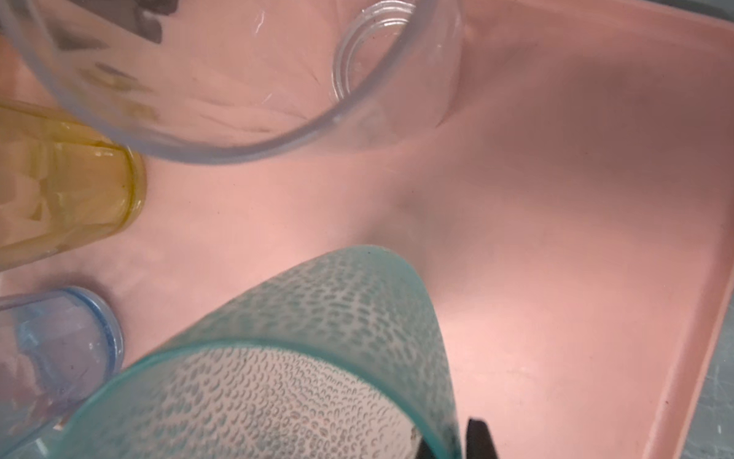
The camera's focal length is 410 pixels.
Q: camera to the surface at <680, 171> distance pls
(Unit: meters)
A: Looking through the camera, the surface at <680, 171> is about 0.17 m away.
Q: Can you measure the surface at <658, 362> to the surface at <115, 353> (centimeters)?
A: Measured in 3D, the distance from the surface at <658, 362> to the surface at <115, 353> is 29 cm.
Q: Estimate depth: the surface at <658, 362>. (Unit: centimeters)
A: The range from the camera to the surface at <658, 362> is 18 cm.
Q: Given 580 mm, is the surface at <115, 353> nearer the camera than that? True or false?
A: True
